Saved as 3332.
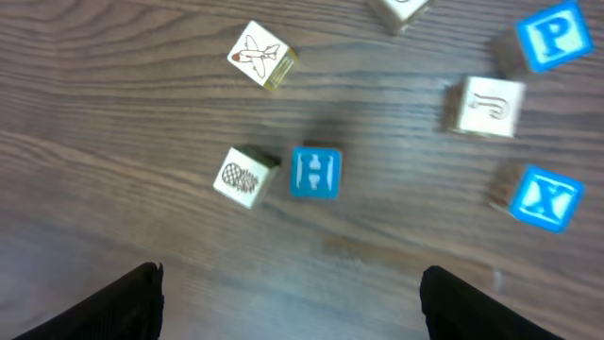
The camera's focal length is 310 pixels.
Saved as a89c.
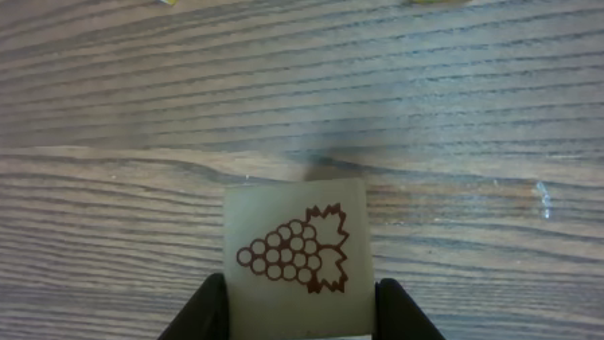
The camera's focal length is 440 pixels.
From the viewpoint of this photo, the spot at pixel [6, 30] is 9 inches away.
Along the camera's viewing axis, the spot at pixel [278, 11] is 8 inches out.
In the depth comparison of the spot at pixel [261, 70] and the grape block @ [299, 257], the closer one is the grape block @ [299, 257].
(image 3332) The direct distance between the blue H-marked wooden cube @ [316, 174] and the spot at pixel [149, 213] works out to 6 inches.
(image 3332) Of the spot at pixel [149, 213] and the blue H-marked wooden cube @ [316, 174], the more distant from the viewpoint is the spot at pixel [149, 213].
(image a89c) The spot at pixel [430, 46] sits 8 inches from the camera.
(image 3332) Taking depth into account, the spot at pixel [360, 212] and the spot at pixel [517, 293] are 5 inches apart.
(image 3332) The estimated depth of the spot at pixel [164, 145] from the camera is 9 inches.
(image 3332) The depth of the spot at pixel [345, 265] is 9 inches.
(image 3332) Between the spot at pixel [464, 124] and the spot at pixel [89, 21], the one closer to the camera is the spot at pixel [464, 124].
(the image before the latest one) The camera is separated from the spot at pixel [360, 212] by 9 inches.
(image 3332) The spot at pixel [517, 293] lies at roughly 8 inches from the camera.
